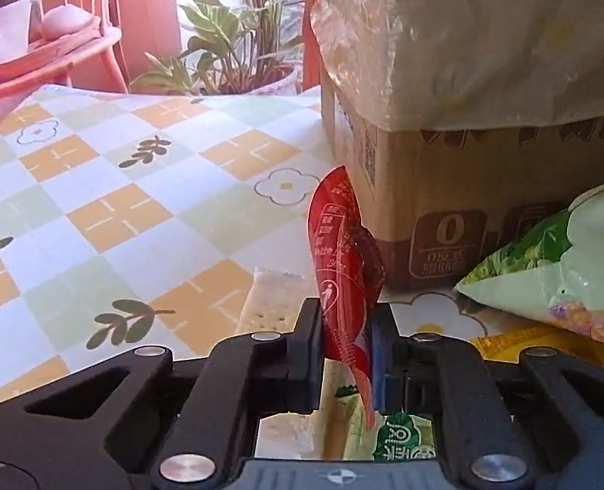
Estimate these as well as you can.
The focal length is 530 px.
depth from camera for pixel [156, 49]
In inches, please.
34.0 inches, roughly.
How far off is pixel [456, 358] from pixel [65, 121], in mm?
Roughly 451 millimetres.
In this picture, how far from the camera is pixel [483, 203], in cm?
Roughly 23.6 centimetres from the viewpoint.
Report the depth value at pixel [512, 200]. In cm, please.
Roughly 23.7 centimetres.
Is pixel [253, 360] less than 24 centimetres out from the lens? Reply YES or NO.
YES
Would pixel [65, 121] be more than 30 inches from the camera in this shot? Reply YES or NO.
NO
